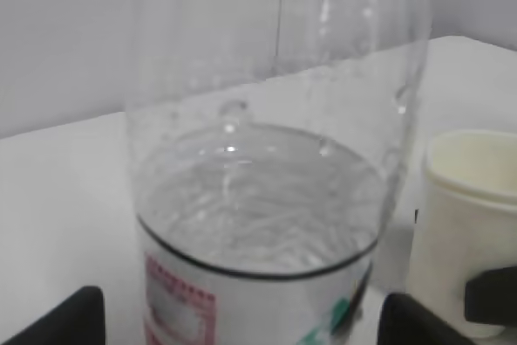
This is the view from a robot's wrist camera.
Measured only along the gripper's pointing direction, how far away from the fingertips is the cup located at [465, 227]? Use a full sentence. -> Projected onto the approach axis, the distance from the fingertips to the cup located at [465, 227] comes to 7.2 cm.
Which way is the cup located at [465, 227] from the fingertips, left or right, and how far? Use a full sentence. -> The left/right displacement of the cup located at [465, 227] relative to the tool tip is 9.7 cm to the right.
